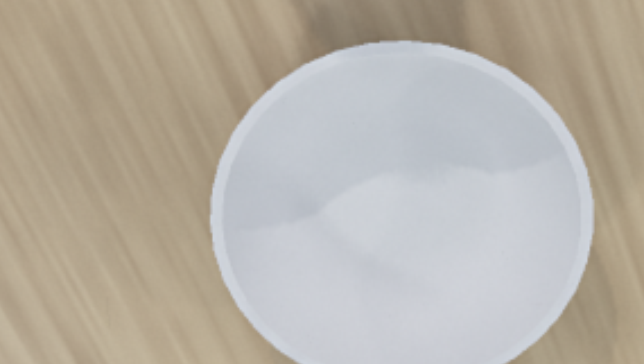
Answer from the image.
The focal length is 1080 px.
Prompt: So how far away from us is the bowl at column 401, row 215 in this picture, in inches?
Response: Estimated at 11.9 inches.

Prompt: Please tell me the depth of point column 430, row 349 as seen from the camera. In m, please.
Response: Depth: 0.301 meters.

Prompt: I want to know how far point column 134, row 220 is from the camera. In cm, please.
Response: Point column 134, row 220 sits about 31.3 centimeters away.

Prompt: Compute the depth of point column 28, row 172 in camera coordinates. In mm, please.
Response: I'd estimate 310 millimeters.

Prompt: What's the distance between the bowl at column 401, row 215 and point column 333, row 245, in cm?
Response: Roughly 2.1 centimeters.

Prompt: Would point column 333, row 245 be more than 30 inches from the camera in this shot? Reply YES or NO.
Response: NO.

